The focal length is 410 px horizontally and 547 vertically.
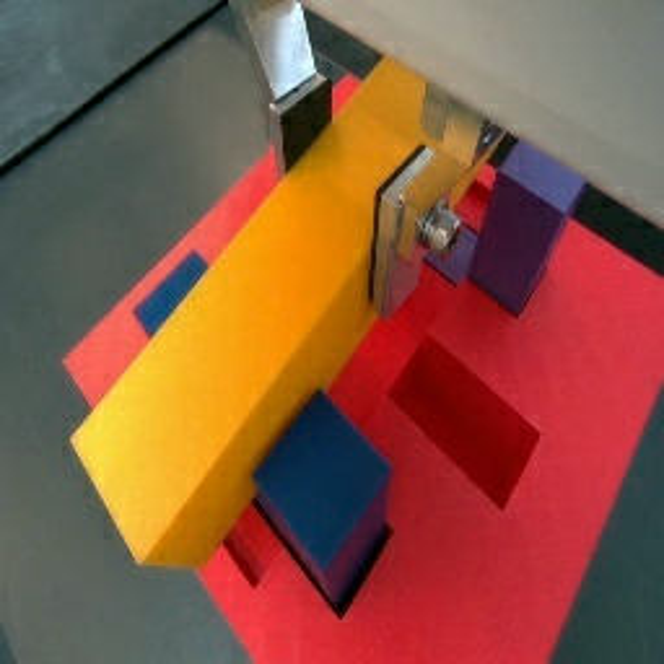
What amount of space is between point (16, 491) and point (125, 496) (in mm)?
200

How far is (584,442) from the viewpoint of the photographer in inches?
6.93

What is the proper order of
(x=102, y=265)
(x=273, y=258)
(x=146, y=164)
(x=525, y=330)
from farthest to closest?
1. (x=146, y=164)
2. (x=102, y=265)
3. (x=525, y=330)
4. (x=273, y=258)

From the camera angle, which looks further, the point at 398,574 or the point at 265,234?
the point at 398,574

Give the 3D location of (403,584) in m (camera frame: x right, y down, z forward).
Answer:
(0.031, 0.075, 0.158)

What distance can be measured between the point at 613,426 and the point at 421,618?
0.351 feet

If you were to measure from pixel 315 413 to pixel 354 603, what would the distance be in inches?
2.65

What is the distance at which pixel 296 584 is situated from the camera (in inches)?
6.33

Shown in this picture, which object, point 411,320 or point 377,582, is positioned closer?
point 377,582

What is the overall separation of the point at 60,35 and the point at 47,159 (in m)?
0.088

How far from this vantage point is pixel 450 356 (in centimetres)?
20.0

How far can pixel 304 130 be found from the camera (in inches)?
5.24

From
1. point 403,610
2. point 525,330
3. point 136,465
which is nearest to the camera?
point 136,465

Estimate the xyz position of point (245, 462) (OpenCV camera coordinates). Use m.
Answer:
(-0.022, 0.028, 0.114)

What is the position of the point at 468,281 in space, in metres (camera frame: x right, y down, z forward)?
(0.076, -0.020, 0.213)

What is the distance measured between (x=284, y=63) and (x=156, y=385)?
3.16 inches

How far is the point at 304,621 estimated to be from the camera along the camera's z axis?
0.510 feet

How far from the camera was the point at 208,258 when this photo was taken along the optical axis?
0.230 metres

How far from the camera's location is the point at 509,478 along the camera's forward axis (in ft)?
0.676

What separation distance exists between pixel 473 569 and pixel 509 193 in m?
0.116

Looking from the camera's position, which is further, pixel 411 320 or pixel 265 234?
pixel 411 320

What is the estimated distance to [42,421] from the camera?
25.6 centimetres

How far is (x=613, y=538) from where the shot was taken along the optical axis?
0.211 m
